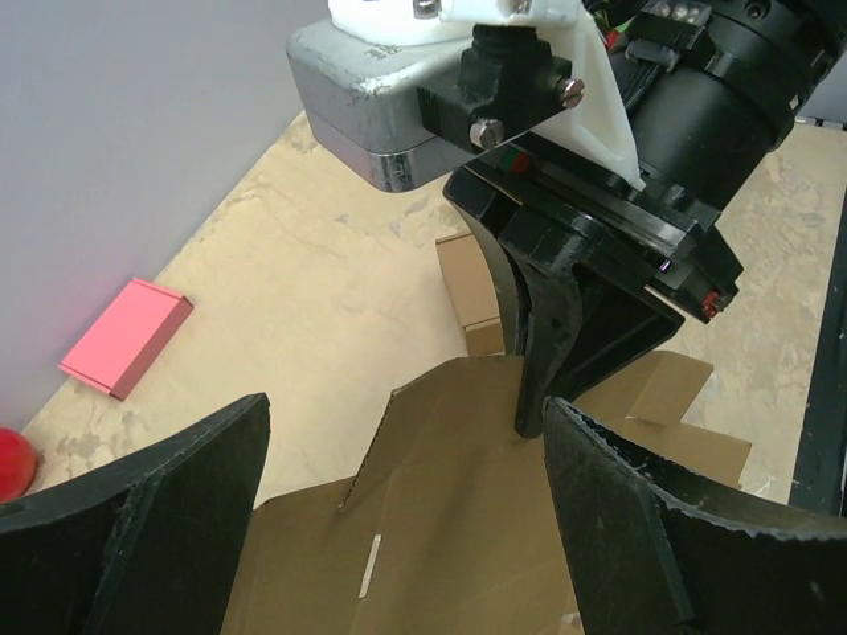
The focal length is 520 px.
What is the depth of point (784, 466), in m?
0.430
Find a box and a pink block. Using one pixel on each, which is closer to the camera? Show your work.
Box: pixel (440, 541), depth ≈ 21.3 cm
Pink block: pixel (139, 323), depth ≈ 57.0 cm
Depths: 21.3 < 57.0
Answer: box
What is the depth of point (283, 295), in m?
0.593
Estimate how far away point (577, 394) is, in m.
0.210
